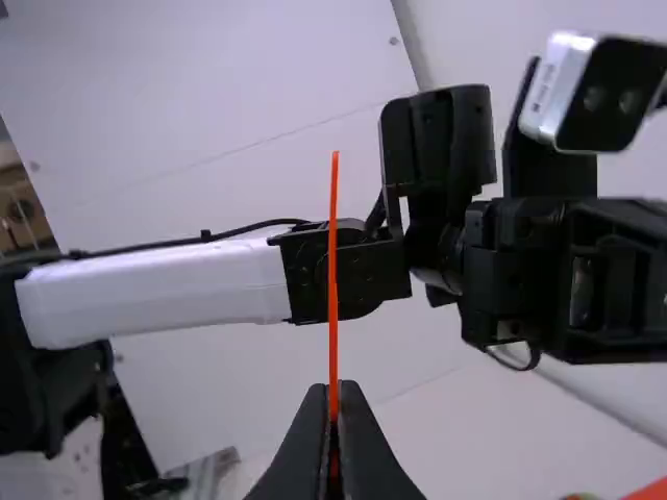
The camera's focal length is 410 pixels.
A string stretched from the spot at pixel column 190, row 190 to the spot at pixel column 355, row 444 would measure 0.773 m.
A string stretched from the spot at pixel column 332, row 47 to the spot at pixel column 129, row 389 would measure 0.778 m.
A string stretched from the spot at pixel column 200, row 19 to the spot at pixel column 579, row 283 would measure 0.818 m.
Out of the spot at pixel column 129, row 389 and the spot at pixel column 611, row 213, closest to the camera is the spot at pixel column 611, row 213.
Relative to the camera, the spot at pixel column 200, row 19 sits at a depth of 0.750 m.
From where the picture was taken, the spot at pixel column 579, row 283 is about 0.159 m away.
The camera is separated from the spot at pixel column 355, row 444 by 0.065 m.
The spot at pixel column 332, row 47 sits 0.801 m from the camera.
